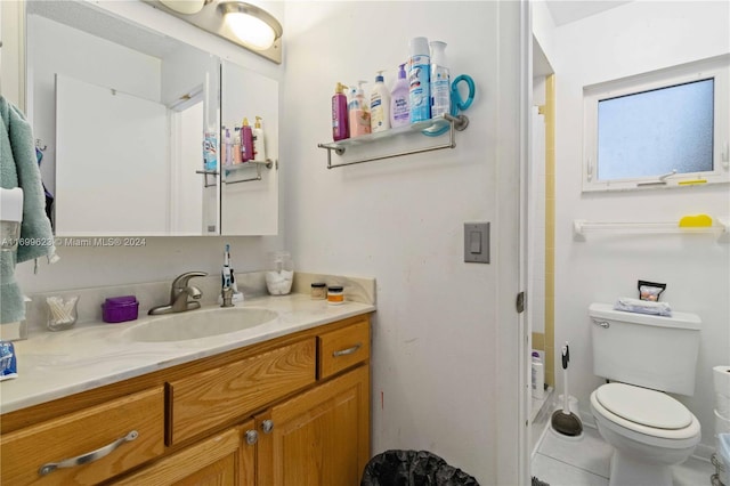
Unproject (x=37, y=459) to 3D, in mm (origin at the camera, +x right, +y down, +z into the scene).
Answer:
(-540, 356, 563)

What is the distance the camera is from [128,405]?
67 centimetres

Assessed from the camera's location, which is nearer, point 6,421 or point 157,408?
point 6,421

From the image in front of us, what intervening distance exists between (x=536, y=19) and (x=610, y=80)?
609 mm

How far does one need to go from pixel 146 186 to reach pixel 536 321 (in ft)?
7.37

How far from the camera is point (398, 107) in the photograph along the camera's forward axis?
1.16 meters

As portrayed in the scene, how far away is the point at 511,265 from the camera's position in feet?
3.28

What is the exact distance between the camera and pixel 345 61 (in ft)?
4.58

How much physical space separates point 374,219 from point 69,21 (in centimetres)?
111

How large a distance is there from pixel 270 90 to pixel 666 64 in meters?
2.05

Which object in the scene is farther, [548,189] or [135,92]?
[548,189]

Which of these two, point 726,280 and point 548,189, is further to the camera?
point 548,189

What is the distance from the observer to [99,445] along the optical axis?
63cm

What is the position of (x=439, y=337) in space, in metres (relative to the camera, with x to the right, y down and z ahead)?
(0.25, 0.31, 1.14)

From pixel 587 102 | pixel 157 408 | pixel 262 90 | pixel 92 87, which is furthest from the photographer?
pixel 587 102

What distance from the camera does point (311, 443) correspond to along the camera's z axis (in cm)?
105

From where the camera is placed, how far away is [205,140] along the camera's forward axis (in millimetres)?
1309

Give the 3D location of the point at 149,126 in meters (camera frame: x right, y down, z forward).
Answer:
(-0.73, -0.40, 1.17)

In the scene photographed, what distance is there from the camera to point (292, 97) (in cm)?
158

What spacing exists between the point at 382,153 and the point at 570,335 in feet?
5.69

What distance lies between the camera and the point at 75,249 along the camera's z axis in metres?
1.04

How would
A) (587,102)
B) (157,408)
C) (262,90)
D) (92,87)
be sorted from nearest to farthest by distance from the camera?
(157,408), (92,87), (262,90), (587,102)

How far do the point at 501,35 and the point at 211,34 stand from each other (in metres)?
1.08
